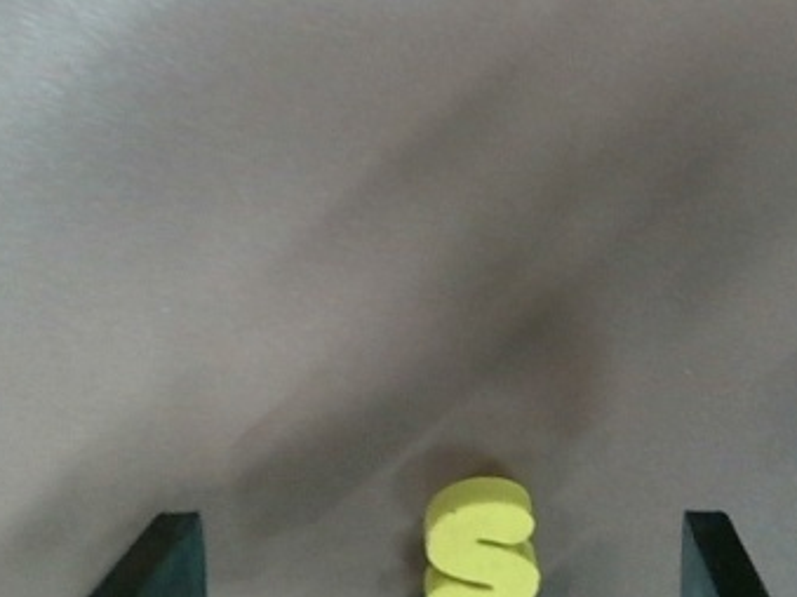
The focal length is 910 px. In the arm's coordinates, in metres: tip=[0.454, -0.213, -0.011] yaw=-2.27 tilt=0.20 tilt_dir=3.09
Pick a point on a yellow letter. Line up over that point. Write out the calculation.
Yellow letter: pixel (480, 525)
Spot straight below the gripper: (443, 540)
Offset right in the image ~ 0.006 m
Offset up in the image ~ 0.009 m
Image right, in the arm's axes = (cos(yaw), sin(yaw)) = (cos(-2.27), sin(-2.27)) = (-0.644, -0.765)
Image up, in the arm's axes = (-sin(yaw), cos(yaw)) = (0.765, -0.644)
Move = offset right * image right + offset up * image up = 0.006 * (-0.644, -0.765) + 0.009 * (0.765, -0.644) = (0.003, -0.010) m
Target = tip + move = (0.454, -0.213) + (0.003, -0.010) = (0.457, -0.223) m
Length of the move = sqrt(0.003**2 + (-0.010)**2) = 0.010 m
Lined up before moving (within 0.02 m)? 0.010 < 0.02, so yes
